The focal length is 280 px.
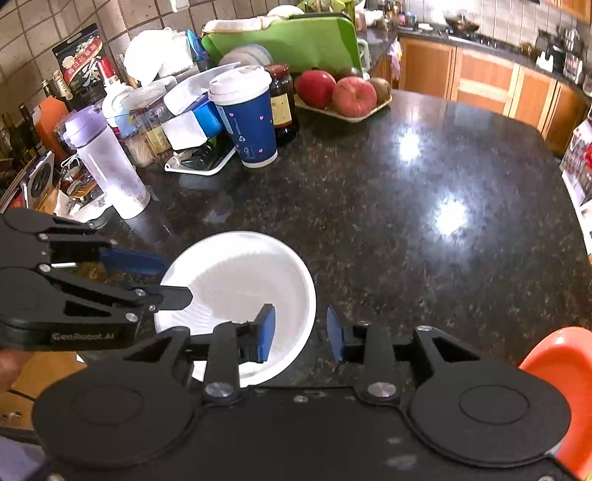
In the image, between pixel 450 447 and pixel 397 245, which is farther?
pixel 397 245

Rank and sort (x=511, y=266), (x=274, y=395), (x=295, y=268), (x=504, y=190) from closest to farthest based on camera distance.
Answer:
(x=274, y=395)
(x=295, y=268)
(x=511, y=266)
(x=504, y=190)

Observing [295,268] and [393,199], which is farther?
[393,199]

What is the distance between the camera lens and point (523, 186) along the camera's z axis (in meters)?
0.328

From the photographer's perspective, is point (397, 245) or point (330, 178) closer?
point (397, 245)

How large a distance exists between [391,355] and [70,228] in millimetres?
214

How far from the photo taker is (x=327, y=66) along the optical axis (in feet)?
1.871

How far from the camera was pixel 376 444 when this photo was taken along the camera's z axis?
1.57 inches

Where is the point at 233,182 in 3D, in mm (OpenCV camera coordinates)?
(-105, -92, 404)

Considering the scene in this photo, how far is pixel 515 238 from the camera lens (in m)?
0.279

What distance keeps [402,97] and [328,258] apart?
0.445 metres

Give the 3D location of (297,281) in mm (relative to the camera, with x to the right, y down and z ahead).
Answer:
(-4, 30, 217)

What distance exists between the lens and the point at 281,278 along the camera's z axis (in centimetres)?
23.2

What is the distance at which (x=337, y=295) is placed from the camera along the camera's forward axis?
272 mm

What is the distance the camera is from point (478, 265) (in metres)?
0.267

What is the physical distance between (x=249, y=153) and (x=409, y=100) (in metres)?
0.380

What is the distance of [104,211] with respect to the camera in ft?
1.385

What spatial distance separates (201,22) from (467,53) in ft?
6.614

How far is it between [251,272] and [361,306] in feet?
0.363

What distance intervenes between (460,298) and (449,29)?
2717 millimetres

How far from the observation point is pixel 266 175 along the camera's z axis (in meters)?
0.404

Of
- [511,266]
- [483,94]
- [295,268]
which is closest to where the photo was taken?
[295,268]

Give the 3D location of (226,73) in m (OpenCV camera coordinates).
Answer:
(-0.109, -0.243, 0.332)
